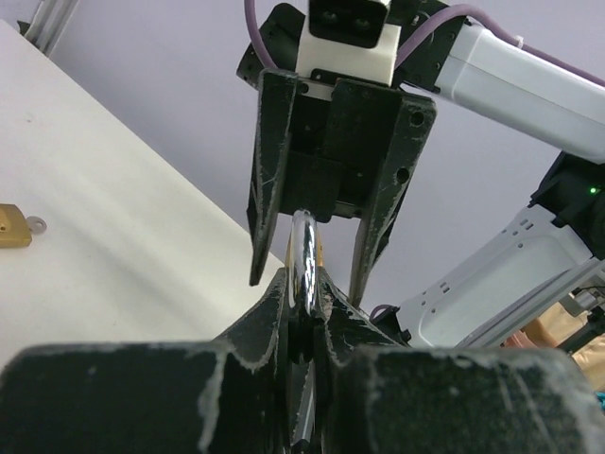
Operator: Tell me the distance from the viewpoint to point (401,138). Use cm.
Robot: About 20.7 centimeters.
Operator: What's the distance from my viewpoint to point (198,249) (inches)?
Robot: 20.7 inches.
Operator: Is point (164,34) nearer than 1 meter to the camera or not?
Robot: Yes.
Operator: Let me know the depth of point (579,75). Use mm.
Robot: I'd estimate 311 millimeters.
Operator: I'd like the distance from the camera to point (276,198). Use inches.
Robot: I'd estimate 8.3 inches.
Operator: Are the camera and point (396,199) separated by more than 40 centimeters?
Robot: No.
